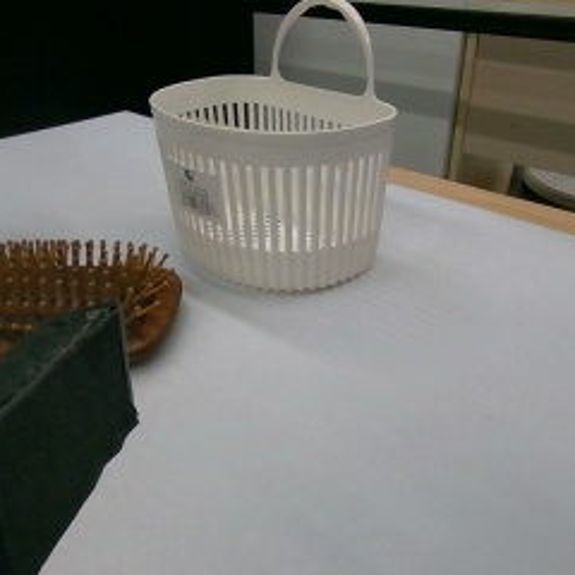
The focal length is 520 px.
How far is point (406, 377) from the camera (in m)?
0.26
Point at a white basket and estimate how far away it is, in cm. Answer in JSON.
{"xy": [274, 144], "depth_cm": 26.2}
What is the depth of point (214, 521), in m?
0.19
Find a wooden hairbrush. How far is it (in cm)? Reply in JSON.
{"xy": [20, 281], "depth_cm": 28.1}
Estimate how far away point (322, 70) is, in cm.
164.8
